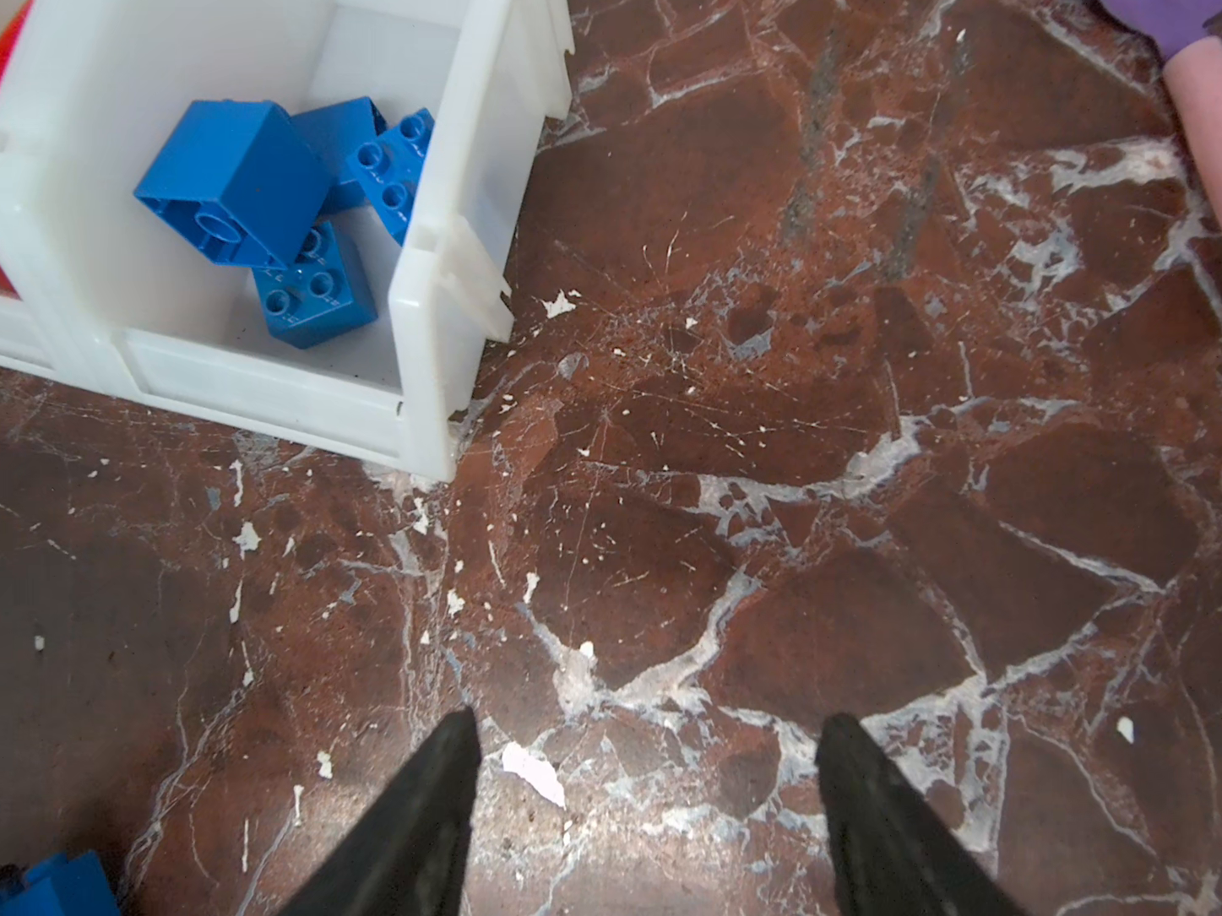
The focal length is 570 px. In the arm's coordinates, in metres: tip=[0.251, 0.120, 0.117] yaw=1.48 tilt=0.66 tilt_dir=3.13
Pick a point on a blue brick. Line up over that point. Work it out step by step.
Blue brick: at (236, 182)
Spot straight below the gripper: (664, 626)
Gap right in the image: about -0.130 m
Gap up in the image: about 0.127 m
Image right, in the arm's axes = (cos(yaw), sin(yaw)) = (cos(1.48), sin(1.48)) = (0.091, 0.996)
Image up, in the arm's axes = (-sin(yaw), cos(yaw)) = (-0.996, 0.091)
Move = gap right * image right + gap up * image up = -0.130 * (0.091, 0.996) + 0.127 * (-0.996, 0.091) = (-0.138, -0.118) m
Goal = tip + move = (0.251, 0.120) + (-0.138, -0.118) = (0.113, 0.002) m
Length of the move = sqrt((-0.138)^2 + (-0.118)^2) = 0.182 m
Lined up before the move (within 0.02 m)? 0.182 >= 0.02, so no
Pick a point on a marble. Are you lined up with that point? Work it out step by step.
Marble: at (906, 449)
Spot straight below the gripper: (664, 626)
Gap right in the image: about 0.090 m
Gap up in the image: about 0.060 m
Image right, in the arm's axes = (cos(yaw), sin(yaw)) = (cos(1.48), sin(1.48)) = (0.091, 0.996)
Image up, in the arm's axes = (-sin(yaw), cos(yaw)) = (-0.996, 0.091)
Move = gap right * image right + gap up * image up = 0.090 * (0.091, 0.996) + 0.060 * (-0.996, 0.091) = (-0.052, 0.095) m
Goal = tip + move = (0.251, 0.120) + (-0.052, 0.095) = (0.199, 0.215) m
Length of the move = sqrt((-0.052)^2 + 0.095^2) = 0.108 m
Lined up (within 0.02 m)? 0.108 >= 0.02, so no
